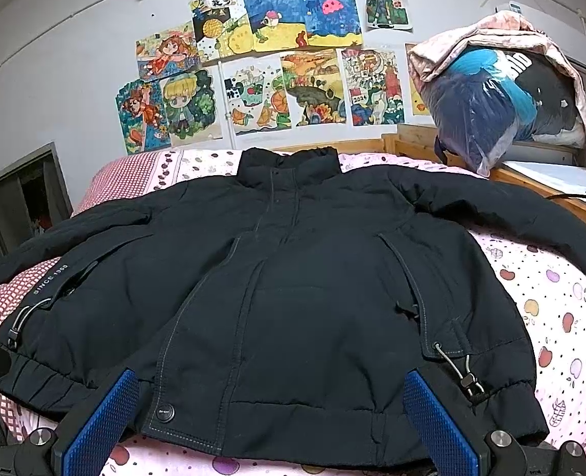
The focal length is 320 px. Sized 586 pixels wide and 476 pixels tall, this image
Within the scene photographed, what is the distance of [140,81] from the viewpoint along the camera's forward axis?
4.010 ft

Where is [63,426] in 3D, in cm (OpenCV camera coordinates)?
(-6.4, 5.1, 5.8)

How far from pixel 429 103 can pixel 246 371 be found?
80.3 centimetres

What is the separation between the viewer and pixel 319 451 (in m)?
0.150

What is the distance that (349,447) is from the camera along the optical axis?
0.491 feet

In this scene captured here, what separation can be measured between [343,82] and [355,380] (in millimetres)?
1360

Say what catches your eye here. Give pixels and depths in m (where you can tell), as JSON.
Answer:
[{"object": "snap button", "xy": [165, 414], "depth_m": 0.156}, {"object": "pink fruit-print quilt", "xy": [572, 344]}]

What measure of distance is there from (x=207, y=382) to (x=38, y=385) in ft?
0.442

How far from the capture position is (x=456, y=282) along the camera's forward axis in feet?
0.823

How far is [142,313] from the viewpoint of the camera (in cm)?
22.4

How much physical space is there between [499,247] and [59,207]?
1903mm

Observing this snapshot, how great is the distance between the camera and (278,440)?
0.505 ft

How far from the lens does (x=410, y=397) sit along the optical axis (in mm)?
98

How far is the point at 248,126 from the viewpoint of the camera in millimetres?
1341

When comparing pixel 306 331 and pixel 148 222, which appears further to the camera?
pixel 148 222

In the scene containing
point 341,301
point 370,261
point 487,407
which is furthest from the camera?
point 370,261

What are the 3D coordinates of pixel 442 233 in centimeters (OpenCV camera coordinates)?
(17.0, -1.0, 33.0)

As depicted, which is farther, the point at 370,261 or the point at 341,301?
the point at 370,261
